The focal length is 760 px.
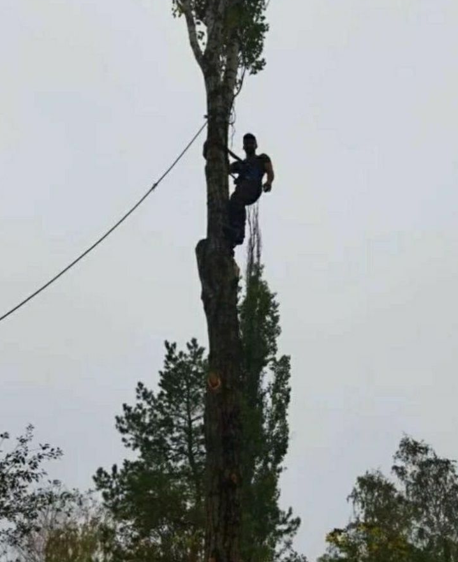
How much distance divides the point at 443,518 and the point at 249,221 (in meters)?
20.7

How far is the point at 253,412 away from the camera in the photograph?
17.2 meters

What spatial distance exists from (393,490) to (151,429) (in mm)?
13173

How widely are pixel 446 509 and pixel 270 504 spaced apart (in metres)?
11.9

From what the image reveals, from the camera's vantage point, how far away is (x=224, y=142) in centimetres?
629

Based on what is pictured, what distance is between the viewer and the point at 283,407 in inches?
749

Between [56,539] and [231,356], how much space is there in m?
19.6

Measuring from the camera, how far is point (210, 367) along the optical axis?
5296 mm

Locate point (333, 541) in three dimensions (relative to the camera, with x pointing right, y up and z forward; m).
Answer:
(2.18, -5.45, 15.95)

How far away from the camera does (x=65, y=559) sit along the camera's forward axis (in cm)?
2188

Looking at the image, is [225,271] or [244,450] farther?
[244,450]

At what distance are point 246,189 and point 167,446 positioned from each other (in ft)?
38.7

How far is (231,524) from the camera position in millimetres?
4774

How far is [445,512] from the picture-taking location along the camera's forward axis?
1037 inches

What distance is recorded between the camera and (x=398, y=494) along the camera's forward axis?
90.0 ft

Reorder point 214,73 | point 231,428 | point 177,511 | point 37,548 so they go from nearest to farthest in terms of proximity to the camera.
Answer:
1. point 231,428
2. point 214,73
3. point 177,511
4. point 37,548

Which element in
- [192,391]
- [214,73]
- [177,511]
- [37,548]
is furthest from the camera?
[37,548]

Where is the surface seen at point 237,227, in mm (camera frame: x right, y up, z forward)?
(70, 433, 6175)

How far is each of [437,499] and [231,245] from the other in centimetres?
2332

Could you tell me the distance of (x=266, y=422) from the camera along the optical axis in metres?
18.5

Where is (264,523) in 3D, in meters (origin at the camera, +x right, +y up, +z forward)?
(0.78, -5.33, 16.76)

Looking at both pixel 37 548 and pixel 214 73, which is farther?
pixel 37 548

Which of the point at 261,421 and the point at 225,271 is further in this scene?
the point at 261,421
